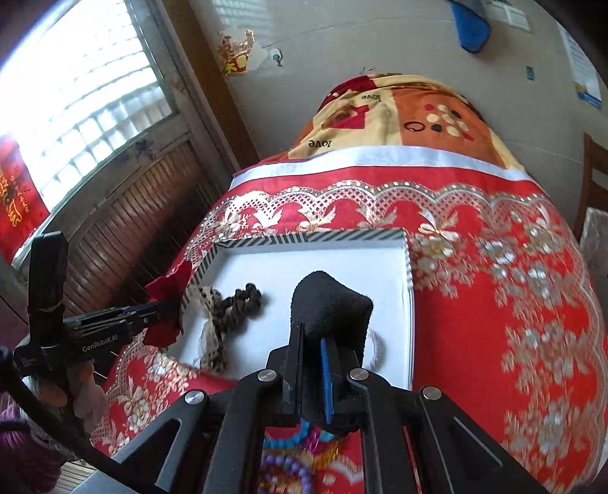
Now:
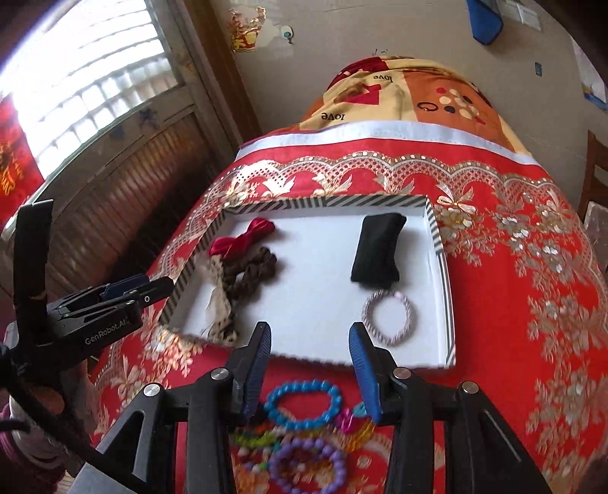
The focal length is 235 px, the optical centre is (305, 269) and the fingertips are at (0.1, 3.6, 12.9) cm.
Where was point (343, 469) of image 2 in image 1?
[309, 484]
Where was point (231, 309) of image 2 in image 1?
[219, 342]
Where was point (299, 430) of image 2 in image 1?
[274, 448]
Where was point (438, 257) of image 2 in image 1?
[409, 294]
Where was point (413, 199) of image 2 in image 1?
[390, 232]
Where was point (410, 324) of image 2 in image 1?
[376, 359]
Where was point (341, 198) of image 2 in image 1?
[322, 233]
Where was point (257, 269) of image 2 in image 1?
[243, 304]
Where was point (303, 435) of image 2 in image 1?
[276, 452]
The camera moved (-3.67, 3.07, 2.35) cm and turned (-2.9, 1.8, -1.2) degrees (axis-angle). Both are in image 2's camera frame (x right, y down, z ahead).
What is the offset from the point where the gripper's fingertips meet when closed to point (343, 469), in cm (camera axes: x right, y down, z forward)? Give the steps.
Same point in image 1: (309, 484)
Lens distortion: too large to triangulate
Depth by eye ≈ 14.0 cm
Right of the camera ≈ 3.1 cm
Down from the camera ≈ 16.5 cm
From the fingertips = (right, down, depth) − fingertips = (3.1, 16.5, 14.0) − (0.1, 3.6, 12.9) = (3.0, 12.9, 1.1) cm
Between the fingers? no
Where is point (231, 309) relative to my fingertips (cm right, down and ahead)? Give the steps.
Same point in image 1: (219, 342)
Lens distortion: too large to triangulate
Depth by eye ≈ 24.7 cm
Right of the camera ≈ -8.2 cm
Down from the camera ≈ 4.3 cm
From the fingertips = (right, down, depth) − fingertips = (-8.2, 4.3, 24.7) − (0.1, 3.6, 12.9) = (-8.3, 0.7, 11.8) cm
Between the fingers? no
